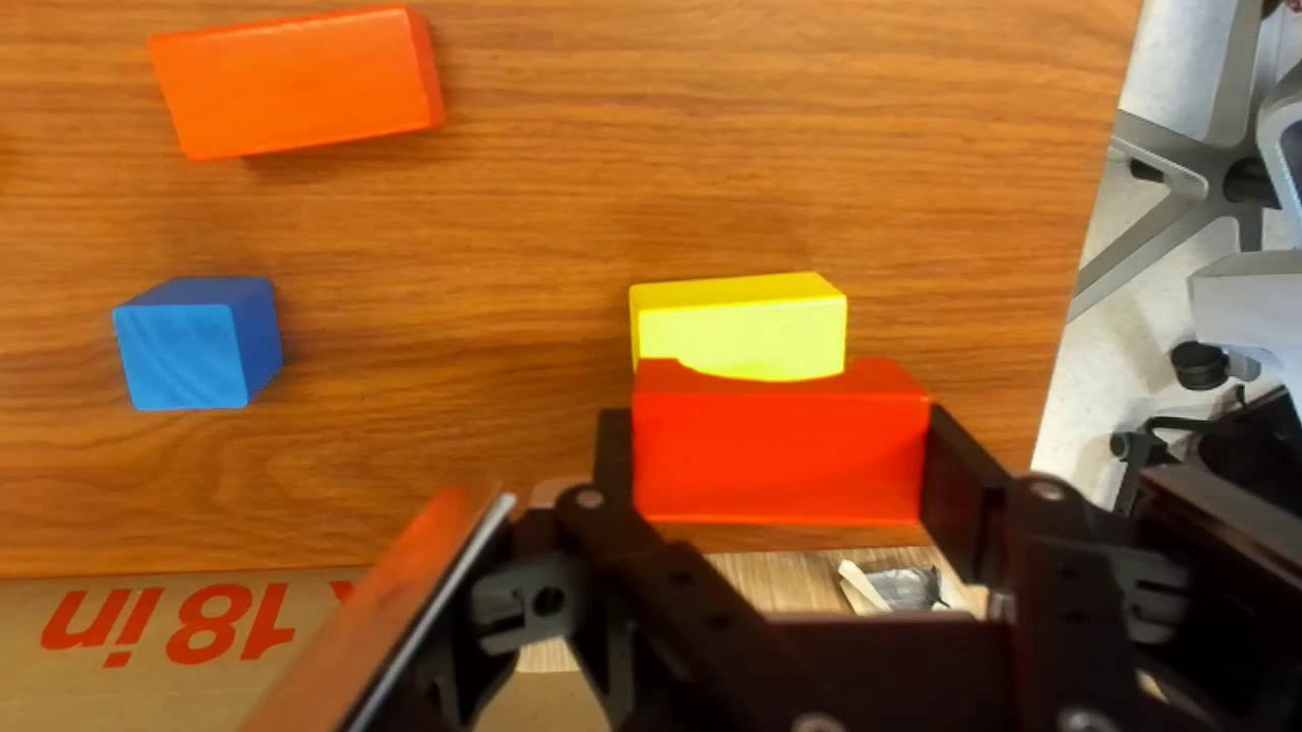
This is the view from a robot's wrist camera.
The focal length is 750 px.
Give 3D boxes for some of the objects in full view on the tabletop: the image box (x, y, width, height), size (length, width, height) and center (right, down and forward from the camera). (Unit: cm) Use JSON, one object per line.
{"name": "blue cube", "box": [113, 278, 170, 133], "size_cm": [3.1, 3.1, 3.2], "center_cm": [-12.4, -0.9, 21.0]}

